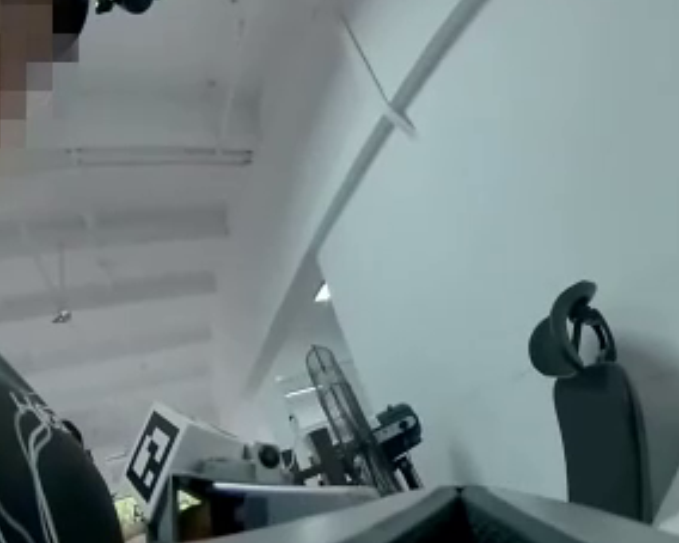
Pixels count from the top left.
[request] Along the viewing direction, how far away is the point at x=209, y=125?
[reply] 263 cm
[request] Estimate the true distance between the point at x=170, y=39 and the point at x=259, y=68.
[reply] 58 cm
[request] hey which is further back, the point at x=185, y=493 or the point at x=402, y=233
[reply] the point at x=402, y=233
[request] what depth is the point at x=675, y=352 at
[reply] 53 cm
